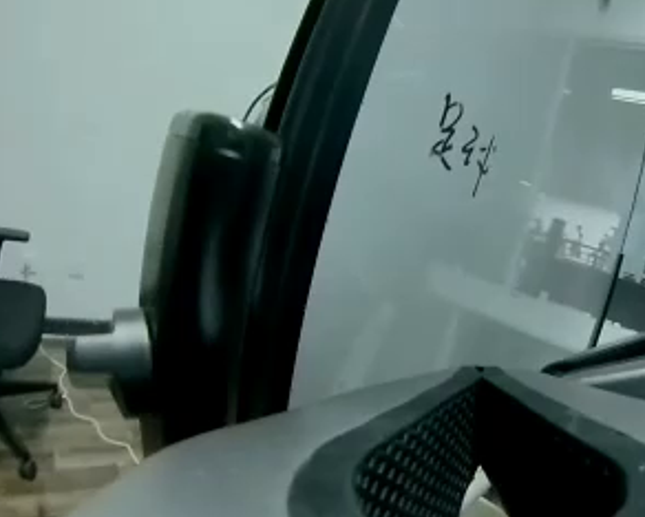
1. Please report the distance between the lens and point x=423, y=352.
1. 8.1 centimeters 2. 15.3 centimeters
2
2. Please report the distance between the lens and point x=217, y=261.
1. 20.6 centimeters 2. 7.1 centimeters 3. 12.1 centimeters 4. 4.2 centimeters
2
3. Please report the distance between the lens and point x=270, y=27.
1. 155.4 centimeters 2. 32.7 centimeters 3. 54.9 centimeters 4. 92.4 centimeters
1
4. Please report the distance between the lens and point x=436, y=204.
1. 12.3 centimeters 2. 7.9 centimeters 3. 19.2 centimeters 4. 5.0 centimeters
1
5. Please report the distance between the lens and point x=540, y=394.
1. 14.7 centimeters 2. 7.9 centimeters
2
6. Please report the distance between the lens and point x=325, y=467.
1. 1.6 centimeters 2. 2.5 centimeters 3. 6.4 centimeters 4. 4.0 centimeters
3
